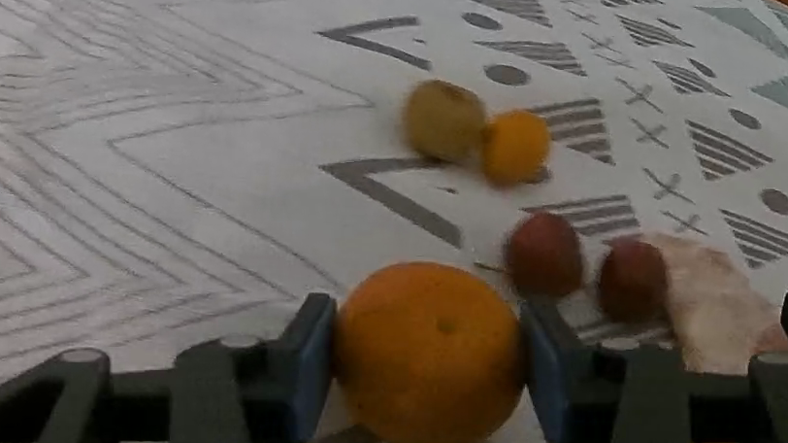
Input: Planning a pinch grasp on the small round fruit located at (442, 117): how wide is it (m)? A rough figure will do. Number only.
Output: 0.03
Input: From the small round fruit located at (442, 117), how far is the small orange located at (426, 349) (m)? A rough figure will do. Number only.
Output: 0.12
Input: Need the farther of the brown fruit located at (544, 261) and the small round fruit located at (442, 117) from the camera.
Output: small round fruit
